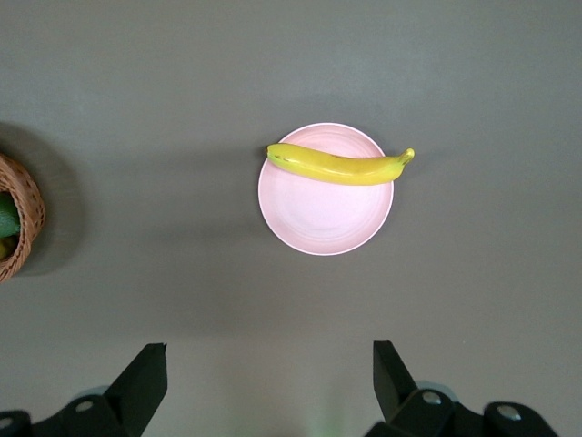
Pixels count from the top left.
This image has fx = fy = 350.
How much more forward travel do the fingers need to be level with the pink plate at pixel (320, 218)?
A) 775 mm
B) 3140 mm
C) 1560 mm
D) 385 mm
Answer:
D
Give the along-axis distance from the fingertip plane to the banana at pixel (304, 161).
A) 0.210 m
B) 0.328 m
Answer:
B
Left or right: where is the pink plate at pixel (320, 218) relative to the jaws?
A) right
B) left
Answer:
A
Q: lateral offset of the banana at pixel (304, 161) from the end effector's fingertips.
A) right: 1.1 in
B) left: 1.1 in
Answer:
A
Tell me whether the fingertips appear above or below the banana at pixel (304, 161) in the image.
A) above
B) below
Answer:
B
